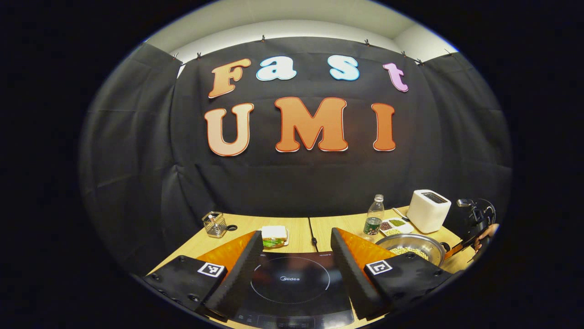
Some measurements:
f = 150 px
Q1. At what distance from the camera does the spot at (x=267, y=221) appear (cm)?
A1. I'd estimate 61.6 cm.

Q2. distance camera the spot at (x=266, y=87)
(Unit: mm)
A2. Close to 603 mm.

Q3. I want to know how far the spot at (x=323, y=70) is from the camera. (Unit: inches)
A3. I'd say 22.3 in.

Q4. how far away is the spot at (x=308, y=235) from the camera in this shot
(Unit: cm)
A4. The spot at (x=308, y=235) sits about 51.2 cm away.

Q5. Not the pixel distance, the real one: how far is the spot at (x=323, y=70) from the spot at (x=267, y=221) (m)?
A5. Just about 0.886 m.

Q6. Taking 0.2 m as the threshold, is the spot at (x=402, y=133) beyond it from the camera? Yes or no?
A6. Yes

